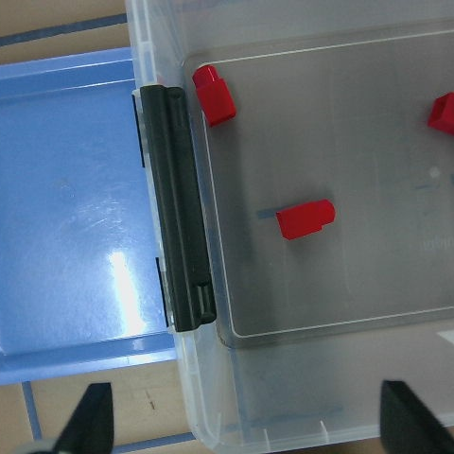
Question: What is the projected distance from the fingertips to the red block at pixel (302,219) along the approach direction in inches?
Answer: 12.0 inches

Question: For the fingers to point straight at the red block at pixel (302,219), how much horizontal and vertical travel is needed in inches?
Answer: right 3.1 inches / up 1.4 inches

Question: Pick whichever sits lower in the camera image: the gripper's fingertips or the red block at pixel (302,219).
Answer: the gripper's fingertips

